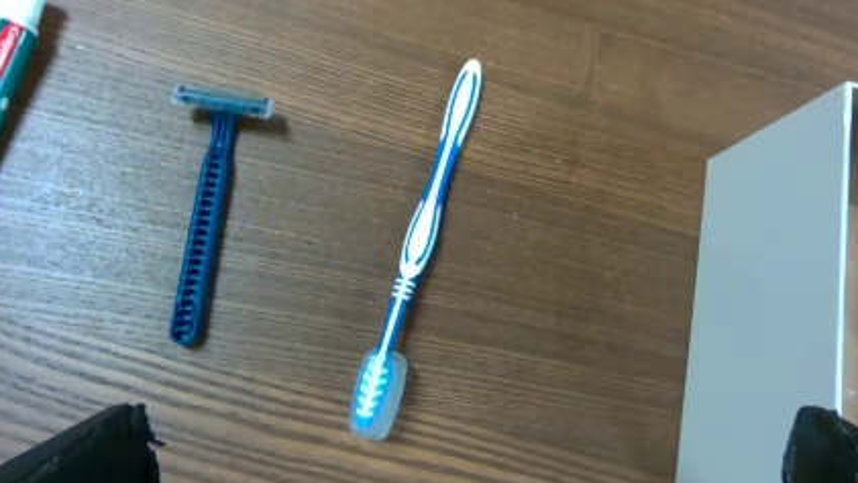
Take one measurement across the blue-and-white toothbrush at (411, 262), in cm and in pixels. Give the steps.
Real size ≈ 18.0 cm
Edges: (367, 436), (461, 69)
Size in pixels = sqrt((461 - 367)^2 + (436 - 69)^2) = 379 px
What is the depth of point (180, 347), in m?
0.281
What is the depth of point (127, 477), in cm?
8.9
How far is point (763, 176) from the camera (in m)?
0.307
